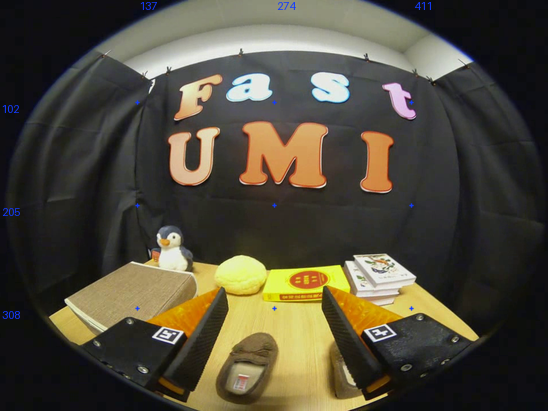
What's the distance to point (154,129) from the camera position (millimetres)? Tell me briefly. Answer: From the lens, point (154,129) is about 858 millimetres away.
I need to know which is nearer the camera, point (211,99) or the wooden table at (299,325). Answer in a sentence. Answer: Measured from the camera, the closer of point (211,99) and the wooden table at (299,325) is the wooden table at (299,325).
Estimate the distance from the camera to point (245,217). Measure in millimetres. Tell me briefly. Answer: Along the camera's viewing axis, point (245,217) is 787 millimetres out.
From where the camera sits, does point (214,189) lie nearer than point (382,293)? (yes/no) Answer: no
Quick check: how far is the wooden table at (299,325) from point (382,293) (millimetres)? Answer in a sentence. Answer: The vector from the wooden table at (299,325) to point (382,293) has a length of 266 millimetres.
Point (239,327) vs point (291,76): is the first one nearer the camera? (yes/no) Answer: yes
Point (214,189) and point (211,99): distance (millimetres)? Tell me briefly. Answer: The estimated distance from point (211,99) to point (214,189) is 560 millimetres.
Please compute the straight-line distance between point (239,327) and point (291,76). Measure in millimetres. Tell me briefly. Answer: The straight-line distance between point (239,327) and point (291,76) is 1137 millimetres.
